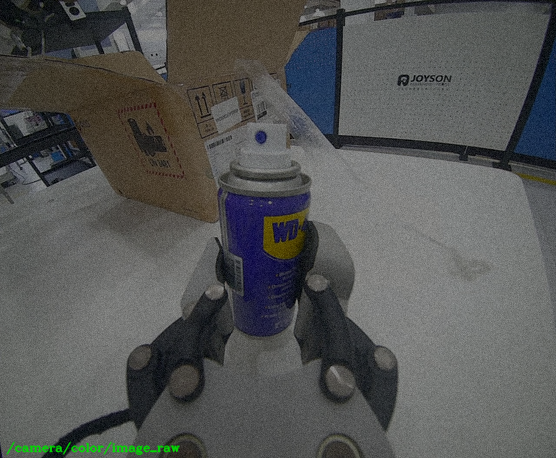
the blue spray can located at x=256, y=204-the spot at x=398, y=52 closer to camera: the blue spray can located at x=256, y=204
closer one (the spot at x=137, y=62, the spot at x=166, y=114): the spot at x=166, y=114
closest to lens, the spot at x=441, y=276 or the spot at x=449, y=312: the spot at x=449, y=312
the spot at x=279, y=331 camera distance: 5 inches
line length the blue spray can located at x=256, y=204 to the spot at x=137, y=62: 24 inches
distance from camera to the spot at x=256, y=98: 11 inches
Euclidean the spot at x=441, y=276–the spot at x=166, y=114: 12 inches
